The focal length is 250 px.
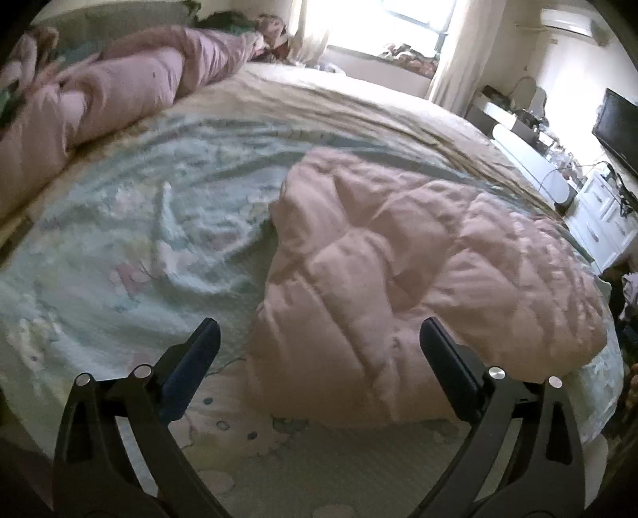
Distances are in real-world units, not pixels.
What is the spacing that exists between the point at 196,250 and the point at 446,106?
2.916 metres

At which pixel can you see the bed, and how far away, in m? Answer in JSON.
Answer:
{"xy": [120, 247], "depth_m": 0.227}

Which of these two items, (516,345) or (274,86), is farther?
(274,86)

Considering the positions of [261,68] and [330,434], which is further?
[261,68]

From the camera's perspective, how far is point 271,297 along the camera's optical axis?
0.112 meters

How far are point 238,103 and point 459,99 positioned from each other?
8.603 feet

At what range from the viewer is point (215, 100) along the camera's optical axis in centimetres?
60.5

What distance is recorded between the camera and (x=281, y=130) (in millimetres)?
482

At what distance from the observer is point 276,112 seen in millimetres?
576

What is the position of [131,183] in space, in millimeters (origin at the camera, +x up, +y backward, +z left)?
(117, -307, 310)

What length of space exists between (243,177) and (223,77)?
0.835 metres

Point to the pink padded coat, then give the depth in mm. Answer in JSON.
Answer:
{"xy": [419, 279], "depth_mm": 161}

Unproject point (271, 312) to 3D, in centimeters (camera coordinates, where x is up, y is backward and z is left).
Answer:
(-2.6, -10.7, 2.1)

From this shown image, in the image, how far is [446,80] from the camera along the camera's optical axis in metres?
1.861

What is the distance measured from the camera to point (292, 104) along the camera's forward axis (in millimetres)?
651

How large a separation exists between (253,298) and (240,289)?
0.016 meters

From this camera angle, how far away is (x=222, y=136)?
445 millimetres

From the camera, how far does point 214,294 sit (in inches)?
8.35

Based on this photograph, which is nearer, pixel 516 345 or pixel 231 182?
pixel 516 345
